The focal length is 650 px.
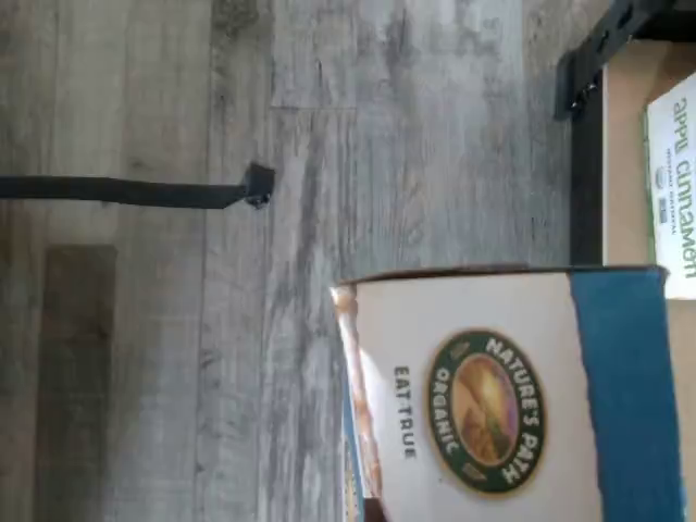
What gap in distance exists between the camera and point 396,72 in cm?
52.0

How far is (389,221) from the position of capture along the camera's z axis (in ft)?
1.66

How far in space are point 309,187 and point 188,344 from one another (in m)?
0.15

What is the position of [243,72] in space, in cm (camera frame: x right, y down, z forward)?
(-9.1, -15.9, 52.2)

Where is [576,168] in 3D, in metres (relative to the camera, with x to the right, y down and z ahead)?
(0.163, -0.078, 0.490)

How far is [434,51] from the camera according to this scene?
0.52 m

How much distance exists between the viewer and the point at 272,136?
0.52 metres

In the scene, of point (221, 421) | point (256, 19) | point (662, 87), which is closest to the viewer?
point (662, 87)

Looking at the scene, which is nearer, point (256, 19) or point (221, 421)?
point (221, 421)

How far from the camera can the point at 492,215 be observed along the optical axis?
0.51 meters

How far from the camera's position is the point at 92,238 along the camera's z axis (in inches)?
20.07

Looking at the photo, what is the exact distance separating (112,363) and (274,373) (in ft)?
0.40

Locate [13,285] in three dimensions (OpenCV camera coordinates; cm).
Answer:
(-26.4, 1.0, 50.7)

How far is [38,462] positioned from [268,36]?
37.1 cm

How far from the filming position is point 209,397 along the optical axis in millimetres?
494

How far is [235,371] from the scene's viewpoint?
0.50 m

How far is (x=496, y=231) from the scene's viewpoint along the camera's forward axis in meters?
0.51

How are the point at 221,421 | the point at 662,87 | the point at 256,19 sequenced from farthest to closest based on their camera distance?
the point at 256,19
the point at 221,421
the point at 662,87

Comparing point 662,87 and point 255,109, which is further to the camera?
point 255,109

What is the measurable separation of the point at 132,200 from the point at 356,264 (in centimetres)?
18.2

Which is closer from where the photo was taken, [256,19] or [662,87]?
[662,87]

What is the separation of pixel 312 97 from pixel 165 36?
128mm

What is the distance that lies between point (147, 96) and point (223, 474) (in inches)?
11.75
